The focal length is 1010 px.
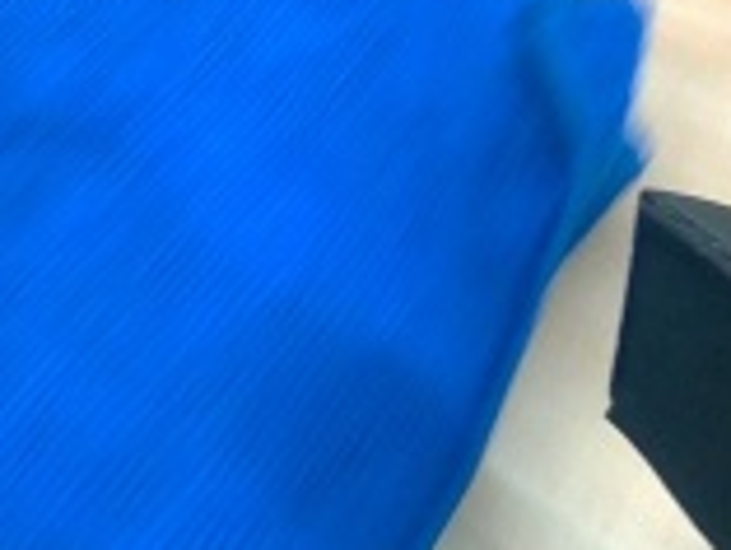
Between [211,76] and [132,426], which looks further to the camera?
[211,76]

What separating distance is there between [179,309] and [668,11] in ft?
0.353

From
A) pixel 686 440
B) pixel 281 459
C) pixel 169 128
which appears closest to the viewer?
pixel 686 440

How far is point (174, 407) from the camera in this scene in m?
0.150

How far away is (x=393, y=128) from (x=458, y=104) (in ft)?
0.040

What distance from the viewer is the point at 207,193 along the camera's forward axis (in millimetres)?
166

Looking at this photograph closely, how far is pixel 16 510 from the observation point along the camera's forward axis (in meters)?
0.142

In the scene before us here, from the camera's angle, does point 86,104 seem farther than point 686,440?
Yes

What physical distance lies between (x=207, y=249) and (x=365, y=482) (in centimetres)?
4.4

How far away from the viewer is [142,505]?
143 millimetres

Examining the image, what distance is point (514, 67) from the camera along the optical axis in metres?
0.179

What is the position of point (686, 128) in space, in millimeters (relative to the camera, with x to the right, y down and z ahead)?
(54, -26, 183)

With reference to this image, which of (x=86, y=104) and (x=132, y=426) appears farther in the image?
(x=86, y=104)

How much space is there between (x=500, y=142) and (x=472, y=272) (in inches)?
0.97

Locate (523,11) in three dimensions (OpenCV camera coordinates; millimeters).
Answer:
(27, -47, 182)

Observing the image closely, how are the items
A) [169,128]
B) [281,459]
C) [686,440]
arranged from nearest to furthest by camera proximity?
[686,440] → [281,459] → [169,128]

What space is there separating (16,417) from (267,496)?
0.130 ft

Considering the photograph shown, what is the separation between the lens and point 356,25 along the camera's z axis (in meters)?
0.182

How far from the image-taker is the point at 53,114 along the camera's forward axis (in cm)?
17.0

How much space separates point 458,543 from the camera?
0.488ft

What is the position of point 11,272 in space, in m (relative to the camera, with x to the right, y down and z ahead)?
(-0.057, 0.000, 0.158)

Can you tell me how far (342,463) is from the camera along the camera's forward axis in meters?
0.149

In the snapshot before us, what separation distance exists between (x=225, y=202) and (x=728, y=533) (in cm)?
9.7
